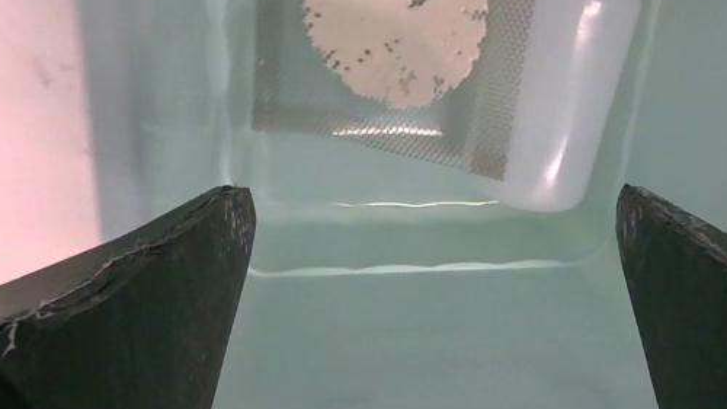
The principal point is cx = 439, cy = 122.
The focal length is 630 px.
- I'm trying to figure out where the white squeeze bottle is compared to the tips of the gripper fingers. Can you give me x, y, z in mm? The axes follow the camera: x right, y down, z forward.
= 62, -67, 110
